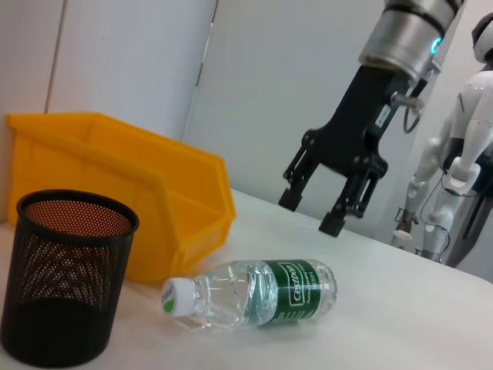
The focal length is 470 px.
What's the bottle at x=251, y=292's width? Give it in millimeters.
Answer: about 61 millimeters
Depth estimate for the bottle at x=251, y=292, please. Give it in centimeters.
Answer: about 41.8 centimeters
